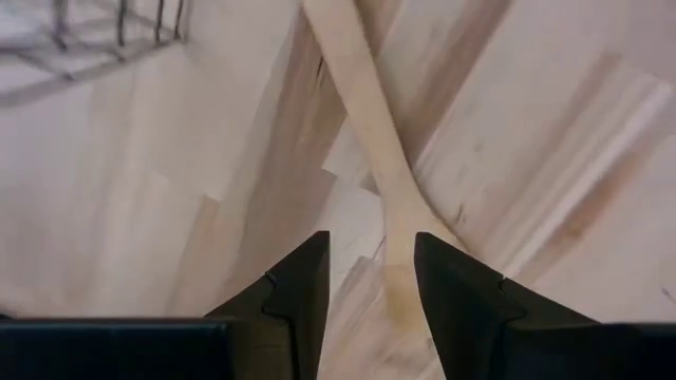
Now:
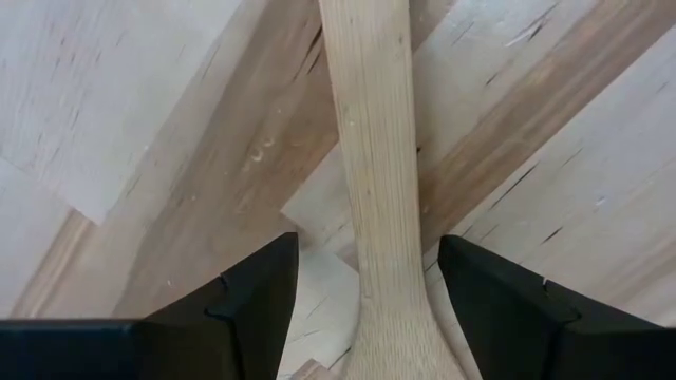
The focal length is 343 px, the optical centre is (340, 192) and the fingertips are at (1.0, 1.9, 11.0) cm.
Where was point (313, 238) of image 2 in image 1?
[343, 180]
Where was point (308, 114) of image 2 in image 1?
[324, 109]
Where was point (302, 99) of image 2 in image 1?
[320, 102]
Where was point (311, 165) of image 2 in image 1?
[333, 136]
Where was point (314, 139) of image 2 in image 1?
[331, 121]
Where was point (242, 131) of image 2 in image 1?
[292, 127]
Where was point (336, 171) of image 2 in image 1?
[348, 133]
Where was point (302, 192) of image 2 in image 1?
[332, 153]
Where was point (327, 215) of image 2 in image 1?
[348, 165]
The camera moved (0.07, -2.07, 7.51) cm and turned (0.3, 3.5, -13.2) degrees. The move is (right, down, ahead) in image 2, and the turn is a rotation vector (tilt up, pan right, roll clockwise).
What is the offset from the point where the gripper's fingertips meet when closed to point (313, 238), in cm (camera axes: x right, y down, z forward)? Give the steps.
Match in image 1: (343, 180)
Lens distortion: small
Corrected for the turn = (343, 180) rotated by (-0.3, -3.5, 13.2) degrees = (325, 180)
Parallax in y = 180 - 238 = -58 px
Pixels from centre = 180 - 192 = -12 px
Depth = (focal length * move down - pixels from centre * move ahead) / parallax = (343 * (-2.07) - (-12) * 7.51) / (-58) = (-710.01 - (-90.12)) / (-58) = -619.89 / (-58) = 10.7 cm
Right of the camera = (x - centre x) * depth / focal length = (313 - 340) * 10.7 / 343 = -0.8 cm
Down from the camera = (y - centre y) * depth / focal length = (238 - 192) * 10.7 / 343 = 1.4 cm
From the fingertips = (right, down, depth) - fingertips = (-0.8, 1.4, 10.7) - (1.0, 1.9, 11.0) = (-1.8, -0.5, -0.3) cm
Would the fingertips close on that exact spot? yes
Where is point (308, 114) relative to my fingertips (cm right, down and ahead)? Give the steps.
Match in image 1: (324, 109)
Lens distortion: small, but the point shifts too little to triangulate reliably
Estimated depth ~ 9.1 cm
Right of the camera = (x - centre x) * depth / focal length = (308 - 340) * 9.1 / 343 = -0.8 cm
Down from the camera = (y - centre y) * depth / focal length = (114 - 192) * 9.1 / 343 = -2.1 cm
From the fingertips = (right, down, depth) - fingertips = (-0.8, -2.1, 9.1) - (1.0, 1.9, 11.0) = (-1.8, -4.0, -1.9) cm
Would the fingertips close on that exact spot? no
